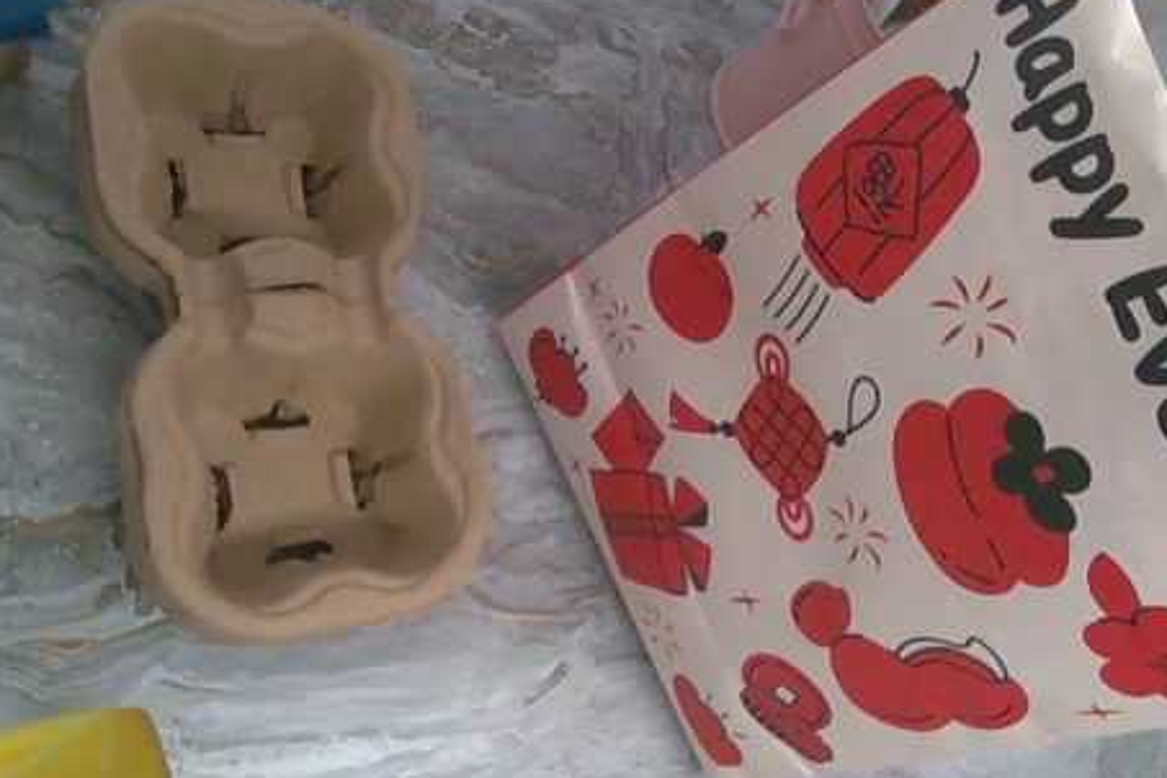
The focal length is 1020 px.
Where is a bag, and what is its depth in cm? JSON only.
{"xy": [972, 354], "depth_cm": 24.5}
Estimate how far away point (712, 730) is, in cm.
39.3
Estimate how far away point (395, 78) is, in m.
0.363
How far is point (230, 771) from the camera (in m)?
0.324
